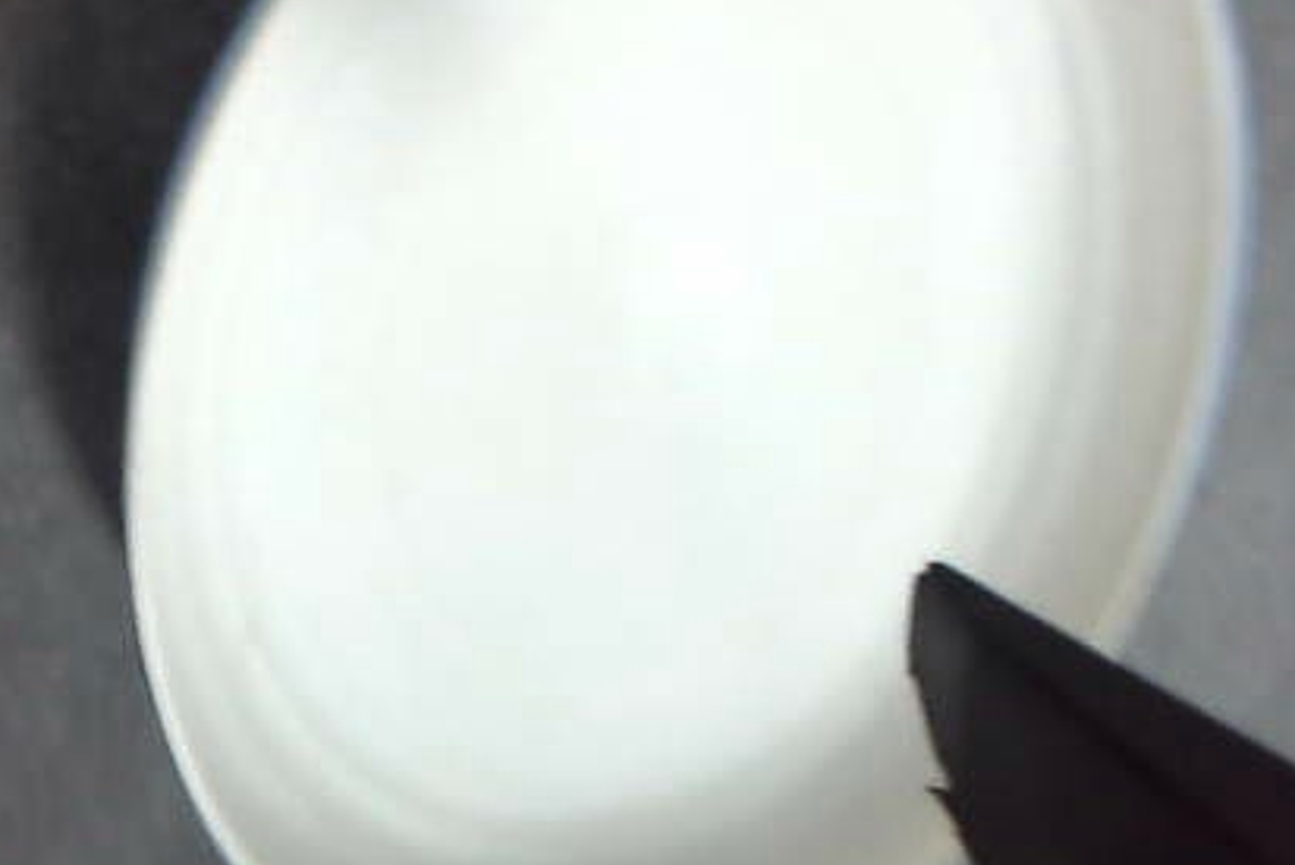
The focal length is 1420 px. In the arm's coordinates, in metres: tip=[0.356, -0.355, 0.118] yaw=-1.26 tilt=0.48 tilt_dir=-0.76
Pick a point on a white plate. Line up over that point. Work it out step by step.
White plate: at (705, 228)
Where the gripper would land: (220, 423)
Gap right in the image: about 0.082 m
Gap up in the image: about 0.022 m
Image right, in the arm's axes = (cos(yaw), sin(yaw)) = (cos(-1.26), sin(-1.26)) = (0.306, -0.952)
Image up, in the arm's axes = (-sin(yaw), cos(yaw)) = (0.952, 0.306)
Move = gap right * image right + gap up * image up = 0.082 * (0.306, -0.952) + 0.022 * (0.952, 0.306) = (0.046, -0.071) m
New position = tip + move = (0.356, -0.355) + (0.046, -0.071) = (0.402, -0.426) m
Length of the move = sqrt(0.046^2 + (-0.071)^2) = 0.085 m
Lined up before moving (within 0.02 m)? 0.085 >= 0.02, so no
